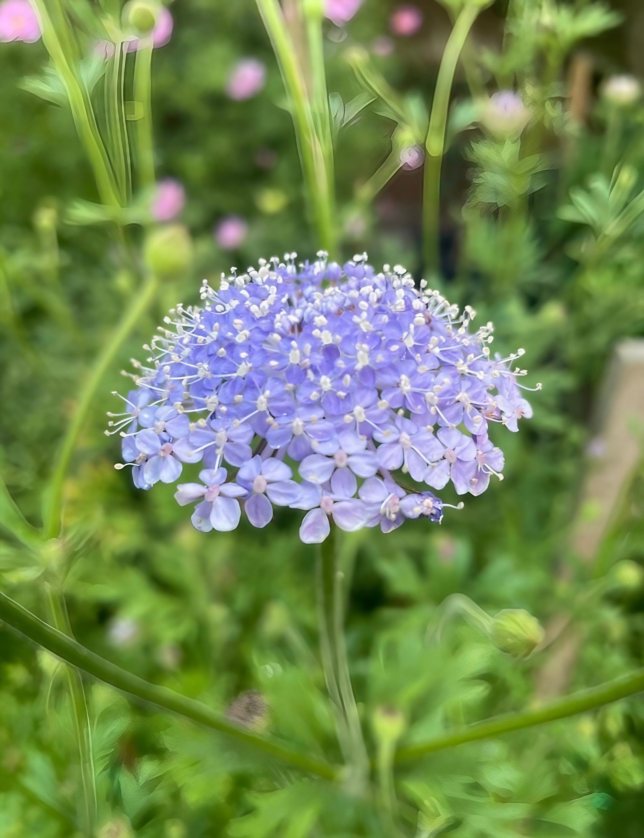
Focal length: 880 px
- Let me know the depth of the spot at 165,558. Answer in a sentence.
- The spot at 165,558 appears at a camera distance of 18.2 centimetres.
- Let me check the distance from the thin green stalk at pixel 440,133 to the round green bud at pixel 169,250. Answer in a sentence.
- The real-world distance between the thin green stalk at pixel 440,133 and the round green bud at pixel 169,250 is approximately 5.6 centimetres.
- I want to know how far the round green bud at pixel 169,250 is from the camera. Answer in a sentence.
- In this image, the depth of the round green bud at pixel 169,250 is roughly 14.7 centimetres.
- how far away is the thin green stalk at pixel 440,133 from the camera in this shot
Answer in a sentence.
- The picture puts the thin green stalk at pixel 440,133 at a depth of 16.2 centimetres.
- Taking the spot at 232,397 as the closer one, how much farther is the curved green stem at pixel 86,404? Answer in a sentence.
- The distance from the camera to the curved green stem at pixel 86,404 exceeds that to the spot at 232,397 by 3.8 centimetres.
